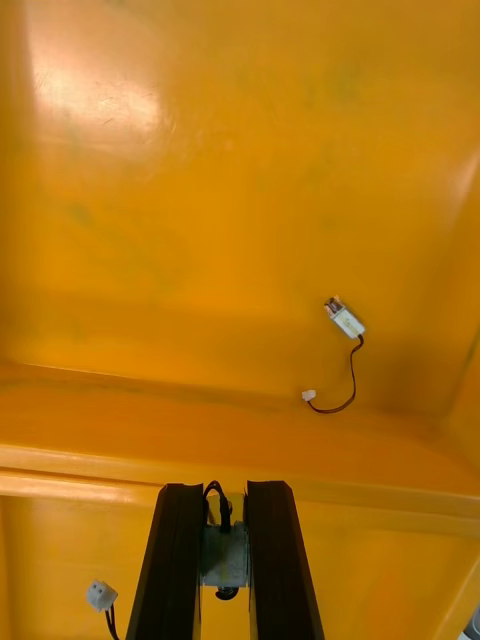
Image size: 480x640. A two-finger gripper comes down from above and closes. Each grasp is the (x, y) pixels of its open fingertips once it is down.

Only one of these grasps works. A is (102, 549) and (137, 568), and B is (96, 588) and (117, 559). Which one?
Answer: B

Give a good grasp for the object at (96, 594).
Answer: [[70, 560], [140, 587]]

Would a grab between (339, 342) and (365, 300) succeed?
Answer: Yes

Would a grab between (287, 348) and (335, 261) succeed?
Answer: No

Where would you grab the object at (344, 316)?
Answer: [[322, 335], [364, 298]]

